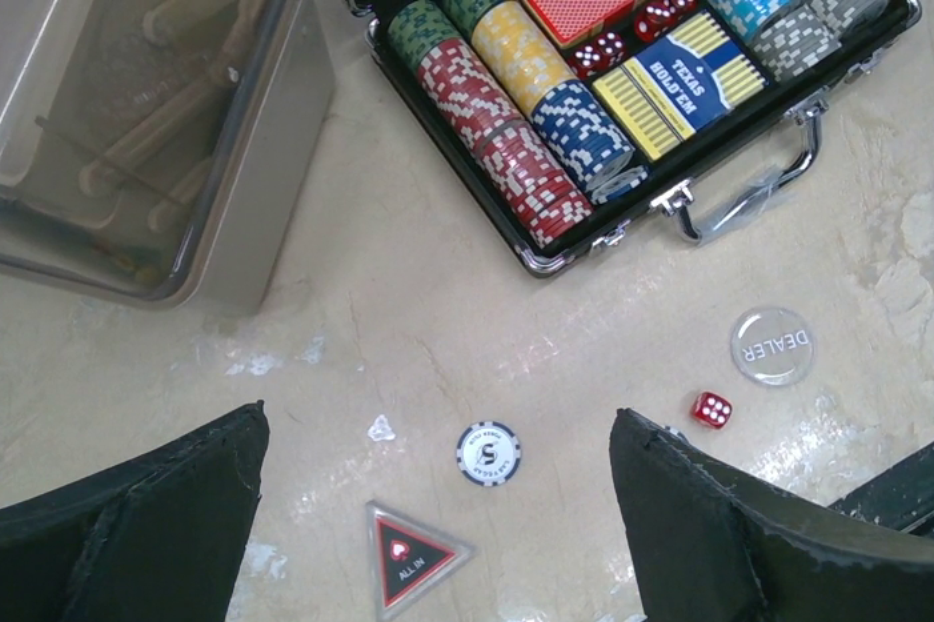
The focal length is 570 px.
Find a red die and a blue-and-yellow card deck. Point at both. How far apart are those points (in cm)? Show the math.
Red die: at (709, 412), depth ~ 34.6 cm
Blue-and-yellow card deck: at (690, 79), depth ~ 36.3 cm
Gap across the image ~ 21.0 cm
Depth gap = 36.3 - 34.6 = 1.7 cm
Total distance = sqrt(gap across the image**2 + depth gap**2) = sqrt(21.0**2 + 1.7**2) = 21.1 cm
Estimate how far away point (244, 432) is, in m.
0.129
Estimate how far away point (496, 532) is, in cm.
35.4
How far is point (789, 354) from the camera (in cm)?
36.0
